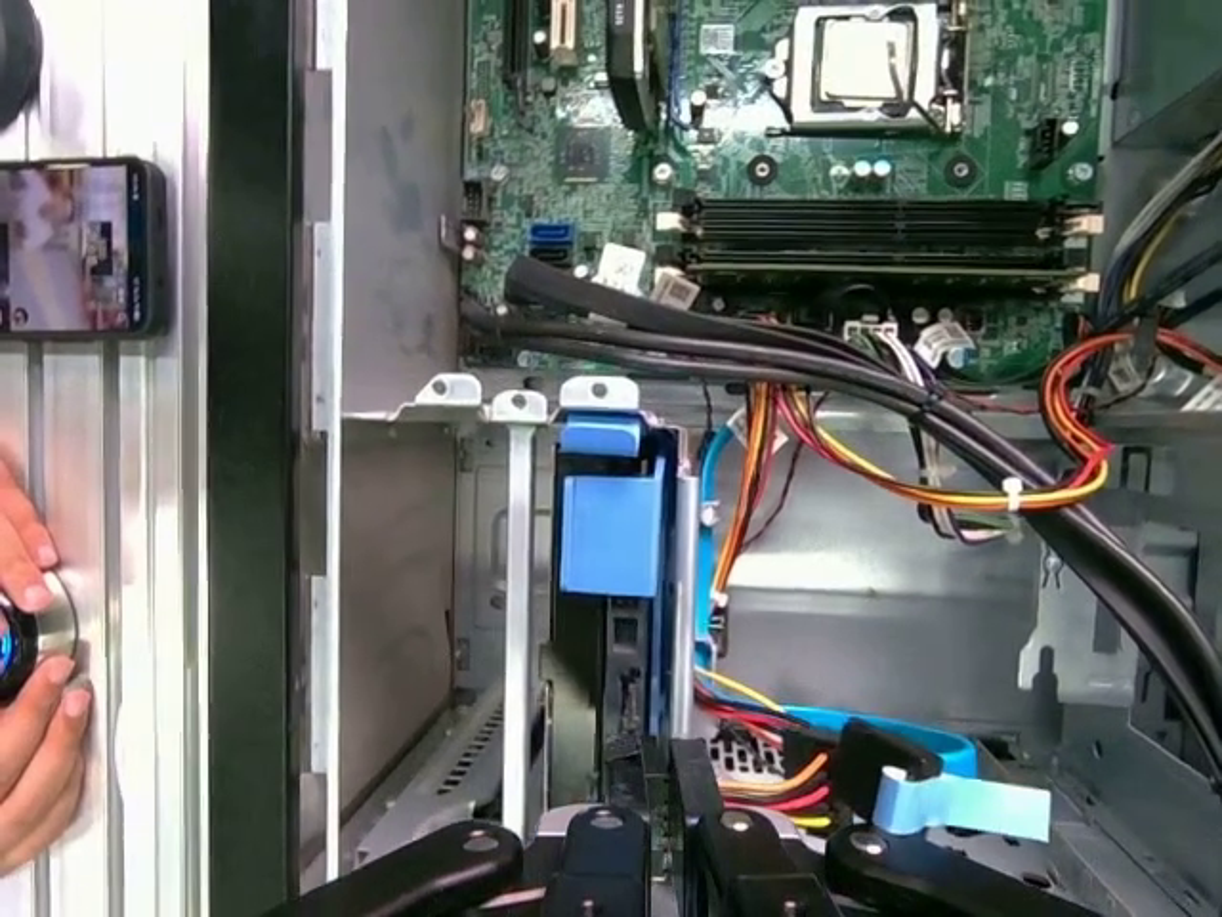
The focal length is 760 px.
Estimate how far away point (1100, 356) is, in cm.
27.1
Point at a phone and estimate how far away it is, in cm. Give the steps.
Pixel: (83, 220)
Endpoints: (84, 159), (84, 339)
Span in the image = 339 - 159 = 180 px
True span ≈ 7.9 cm
Distance from the camera = focal length · true span / span in the image = 760 · 7.9 / 180 = 33.4 cm
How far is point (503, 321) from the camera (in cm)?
25.7
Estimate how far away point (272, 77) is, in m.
0.153
